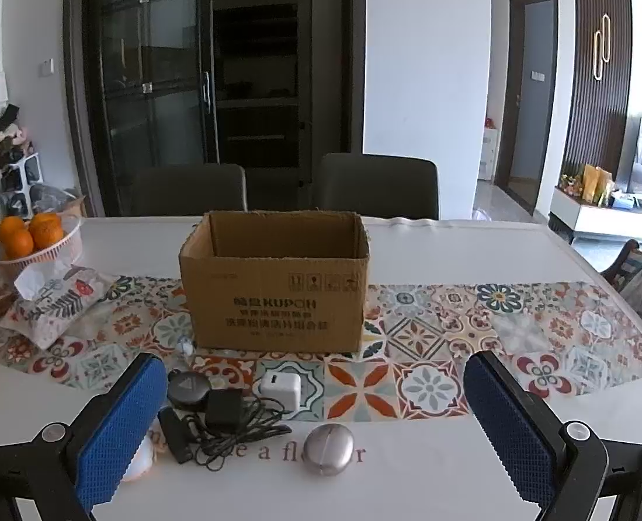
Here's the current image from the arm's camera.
Between the surface at column 47, row 367 and the surface at column 136, row 6, the lens is nearest to the surface at column 47, row 367.
Seen from the camera, of the surface at column 557, row 189 and the surface at column 122, row 298 the further one is the surface at column 557, row 189.
Of the surface at column 301, row 182 and the surface at column 555, row 117, nearest the camera position is the surface at column 301, row 182.
Along the camera's viewing axis, the surface at column 554, row 132 is 2.4m out.
From the surface at column 47, row 367 to the surface at column 554, row 132 it is 3.3m.
The 3D distance between the surface at column 122, row 298 and the surface at column 555, row 117 comes to 3.1m.
